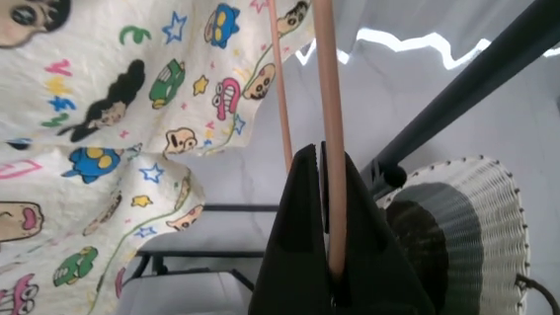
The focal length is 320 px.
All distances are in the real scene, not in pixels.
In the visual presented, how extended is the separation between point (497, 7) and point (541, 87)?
1.495 ft

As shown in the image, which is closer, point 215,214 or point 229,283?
point 229,283

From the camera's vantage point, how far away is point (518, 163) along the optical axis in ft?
3.937

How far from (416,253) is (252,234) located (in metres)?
0.528

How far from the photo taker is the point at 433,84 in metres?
1.239

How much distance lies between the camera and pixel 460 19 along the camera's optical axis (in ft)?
3.662

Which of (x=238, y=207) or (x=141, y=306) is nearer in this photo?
(x=141, y=306)

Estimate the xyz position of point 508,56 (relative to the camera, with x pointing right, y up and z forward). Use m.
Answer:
(0.117, 0.052, 0.158)

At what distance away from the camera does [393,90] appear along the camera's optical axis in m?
1.226

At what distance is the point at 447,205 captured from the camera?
88.1 centimetres

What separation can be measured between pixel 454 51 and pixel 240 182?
1.006 meters

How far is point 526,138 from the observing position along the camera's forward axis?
1221mm

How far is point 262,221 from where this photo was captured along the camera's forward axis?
42.30 inches

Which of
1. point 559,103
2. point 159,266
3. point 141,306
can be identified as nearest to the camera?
point 141,306

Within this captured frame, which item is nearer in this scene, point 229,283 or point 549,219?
point 229,283

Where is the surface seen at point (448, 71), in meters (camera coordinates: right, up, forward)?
(0.675, 0.344, 1.250)

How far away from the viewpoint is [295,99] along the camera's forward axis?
1194 mm

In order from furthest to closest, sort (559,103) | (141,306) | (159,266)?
(559,103) > (159,266) > (141,306)

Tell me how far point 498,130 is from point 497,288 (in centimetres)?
79.4

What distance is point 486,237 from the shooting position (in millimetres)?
749

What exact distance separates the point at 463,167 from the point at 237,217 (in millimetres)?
694

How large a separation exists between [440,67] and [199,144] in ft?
3.969

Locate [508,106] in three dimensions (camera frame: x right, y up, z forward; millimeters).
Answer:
(920, 208, 1245)
